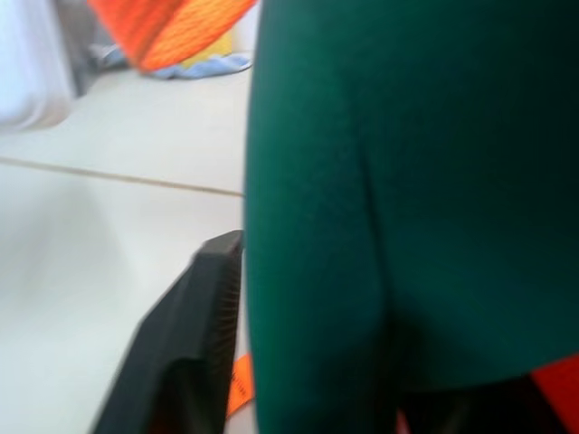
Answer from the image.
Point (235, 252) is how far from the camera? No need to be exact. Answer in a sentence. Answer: The camera is separated from point (235, 252) by 8 centimetres.
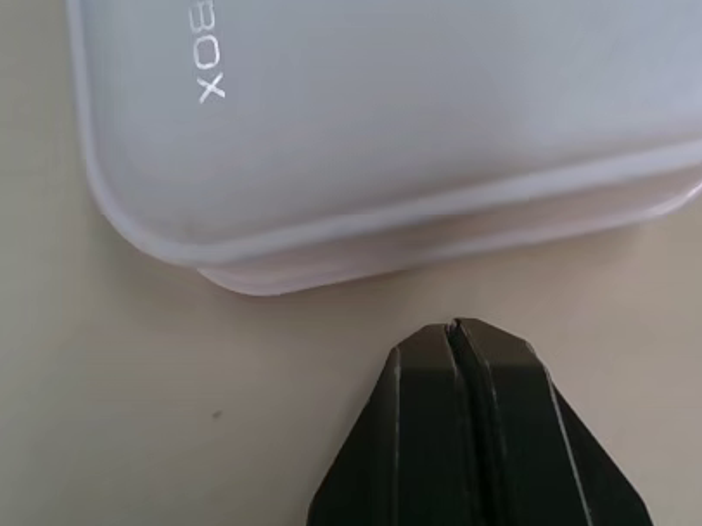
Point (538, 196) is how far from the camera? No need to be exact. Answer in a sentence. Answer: The camera is separated from point (538, 196) by 8 centimetres.
